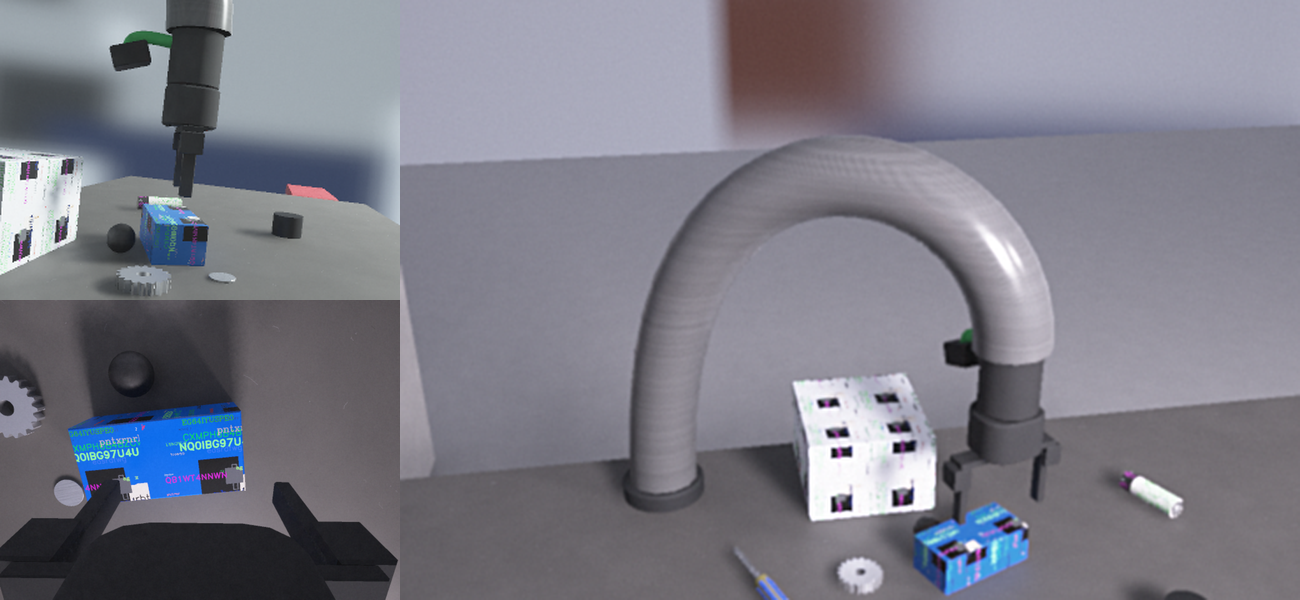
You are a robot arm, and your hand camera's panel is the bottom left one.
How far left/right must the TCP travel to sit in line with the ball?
left: 3.9 cm
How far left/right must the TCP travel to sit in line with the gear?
left: 12.2 cm
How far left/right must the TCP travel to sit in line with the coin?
left: 10.5 cm
